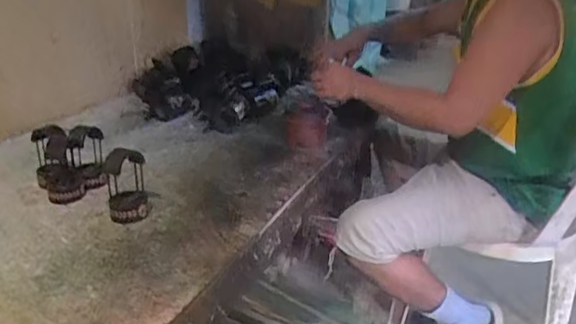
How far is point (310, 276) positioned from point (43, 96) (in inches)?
36.49

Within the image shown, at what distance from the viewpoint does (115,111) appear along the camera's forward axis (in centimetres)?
136.6

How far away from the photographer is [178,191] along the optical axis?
1.014 meters

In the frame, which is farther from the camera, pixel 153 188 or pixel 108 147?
pixel 108 147

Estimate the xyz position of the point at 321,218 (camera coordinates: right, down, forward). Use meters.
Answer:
(0.118, 0.202, 1.937)

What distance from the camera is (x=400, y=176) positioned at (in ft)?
5.649

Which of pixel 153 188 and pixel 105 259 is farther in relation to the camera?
pixel 153 188

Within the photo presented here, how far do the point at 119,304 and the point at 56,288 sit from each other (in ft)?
0.308

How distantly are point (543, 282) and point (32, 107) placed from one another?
1535mm

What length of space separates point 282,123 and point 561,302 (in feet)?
2.751

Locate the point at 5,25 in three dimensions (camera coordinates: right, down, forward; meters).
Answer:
(-0.627, -0.304, 1.213)

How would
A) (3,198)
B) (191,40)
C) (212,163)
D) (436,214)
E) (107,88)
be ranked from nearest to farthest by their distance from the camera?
1. (3,198)
2. (212,163)
3. (436,214)
4. (107,88)
5. (191,40)

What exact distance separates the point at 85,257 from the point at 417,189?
75.8 centimetres

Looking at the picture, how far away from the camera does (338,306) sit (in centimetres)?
149.4

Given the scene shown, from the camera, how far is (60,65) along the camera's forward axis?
1322 mm

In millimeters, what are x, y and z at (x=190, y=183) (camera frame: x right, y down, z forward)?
(-187, 42, 1049)

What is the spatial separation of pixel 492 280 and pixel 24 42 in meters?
1.469

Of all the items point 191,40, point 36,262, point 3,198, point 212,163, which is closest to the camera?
point 36,262

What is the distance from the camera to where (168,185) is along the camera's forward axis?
104.1 cm

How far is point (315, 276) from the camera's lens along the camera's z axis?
1.721 m

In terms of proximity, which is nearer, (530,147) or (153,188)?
(153,188)

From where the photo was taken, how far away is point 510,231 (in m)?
1.297

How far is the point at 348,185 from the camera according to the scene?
204.3 centimetres
